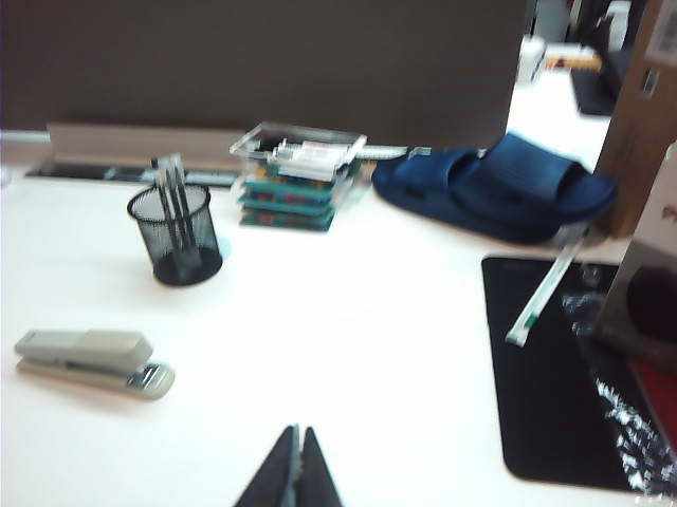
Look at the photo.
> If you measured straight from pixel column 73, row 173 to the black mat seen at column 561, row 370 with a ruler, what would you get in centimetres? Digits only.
79.0
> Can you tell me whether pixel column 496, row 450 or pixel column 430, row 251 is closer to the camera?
pixel column 496, row 450
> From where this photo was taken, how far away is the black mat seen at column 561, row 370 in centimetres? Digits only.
45.1
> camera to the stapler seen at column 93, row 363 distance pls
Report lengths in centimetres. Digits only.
46.6
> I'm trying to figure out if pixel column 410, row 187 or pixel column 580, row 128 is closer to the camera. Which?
pixel column 410, row 187
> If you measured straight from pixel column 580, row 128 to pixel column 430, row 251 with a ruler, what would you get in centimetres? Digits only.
48.4
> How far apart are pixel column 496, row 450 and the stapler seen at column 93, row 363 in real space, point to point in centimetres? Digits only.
37.7
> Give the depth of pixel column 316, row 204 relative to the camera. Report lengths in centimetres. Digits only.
65.4
